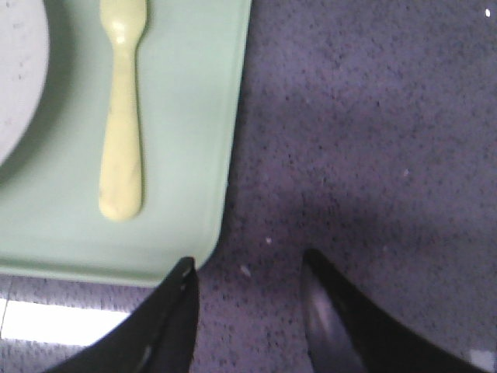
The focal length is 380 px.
**Is the plate seen at (23, 19) inside 12 cm of the manipulator's finger tips? Reply YES or NO.**
NO

